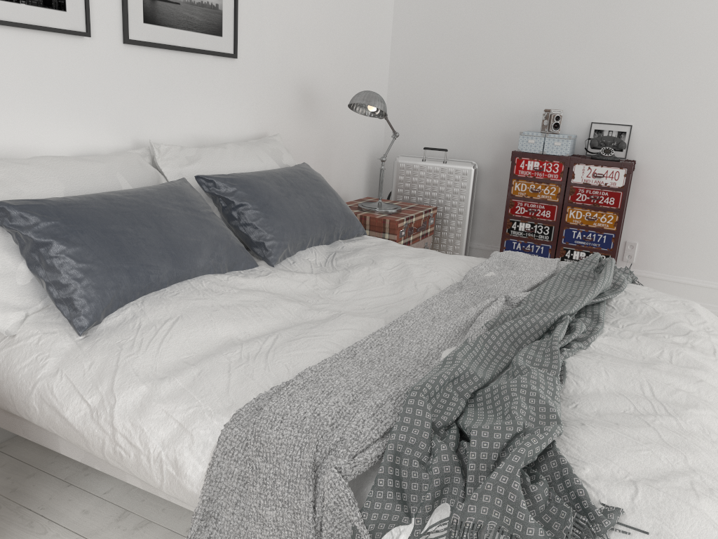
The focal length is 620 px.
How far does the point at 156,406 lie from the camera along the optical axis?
148 cm

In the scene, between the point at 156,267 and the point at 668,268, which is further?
the point at 668,268

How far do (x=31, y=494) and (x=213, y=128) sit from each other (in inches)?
71.9

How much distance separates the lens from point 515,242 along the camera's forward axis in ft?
14.0

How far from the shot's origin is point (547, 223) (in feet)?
13.6

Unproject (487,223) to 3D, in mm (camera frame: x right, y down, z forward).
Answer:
(956, -341, 4620)

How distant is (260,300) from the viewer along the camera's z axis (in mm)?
2044

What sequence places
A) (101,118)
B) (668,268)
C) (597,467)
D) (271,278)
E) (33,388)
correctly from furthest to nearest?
1. (668,268)
2. (101,118)
3. (271,278)
4. (33,388)
5. (597,467)

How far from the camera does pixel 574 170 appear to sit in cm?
400

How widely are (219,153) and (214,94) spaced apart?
17.7 inches

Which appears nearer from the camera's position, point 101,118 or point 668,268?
point 101,118

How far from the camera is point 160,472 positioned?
142cm

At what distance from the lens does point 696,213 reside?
13.1 feet

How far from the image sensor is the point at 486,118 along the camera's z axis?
446 centimetres

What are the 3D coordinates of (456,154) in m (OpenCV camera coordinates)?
(0.73, -0.85, 4.62)

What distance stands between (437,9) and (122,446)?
154 inches

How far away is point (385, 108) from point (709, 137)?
2.08 m

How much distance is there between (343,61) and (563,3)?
4.90ft

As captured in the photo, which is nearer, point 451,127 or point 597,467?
point 597,467

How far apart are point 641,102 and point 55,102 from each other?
11.3 ft

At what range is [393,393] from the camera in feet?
4.58

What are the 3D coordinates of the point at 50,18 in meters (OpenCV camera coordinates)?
(-1.08, -0.88, 2.17)

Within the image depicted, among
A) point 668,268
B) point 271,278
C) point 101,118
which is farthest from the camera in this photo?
point 668,268
